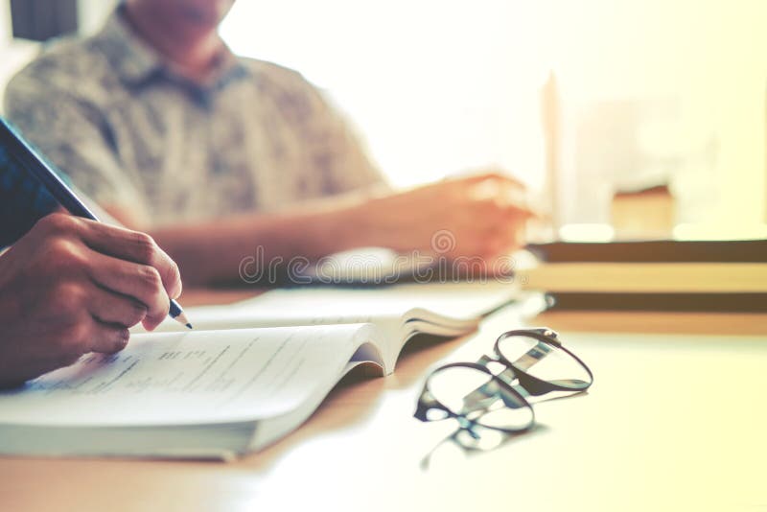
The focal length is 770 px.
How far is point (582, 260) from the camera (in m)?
0.67
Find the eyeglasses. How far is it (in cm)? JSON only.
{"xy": [505, 385], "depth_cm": 44.7}
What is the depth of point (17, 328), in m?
0.45
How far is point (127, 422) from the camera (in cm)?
41.3
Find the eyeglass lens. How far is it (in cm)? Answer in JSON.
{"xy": [479, 399], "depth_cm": 45.2}
